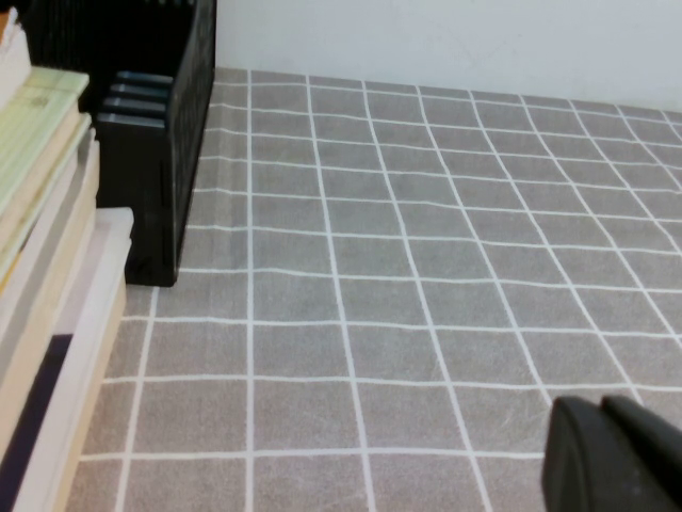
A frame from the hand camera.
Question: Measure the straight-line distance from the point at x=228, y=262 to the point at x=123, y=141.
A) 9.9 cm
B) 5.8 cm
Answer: A

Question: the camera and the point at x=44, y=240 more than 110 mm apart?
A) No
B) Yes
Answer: B

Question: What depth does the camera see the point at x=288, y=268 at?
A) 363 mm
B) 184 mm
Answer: A

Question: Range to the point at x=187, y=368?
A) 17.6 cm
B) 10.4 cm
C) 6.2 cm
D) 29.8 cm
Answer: D

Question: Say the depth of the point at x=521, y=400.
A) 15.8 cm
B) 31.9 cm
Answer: B

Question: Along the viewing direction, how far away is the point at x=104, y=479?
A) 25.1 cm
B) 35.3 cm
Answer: A

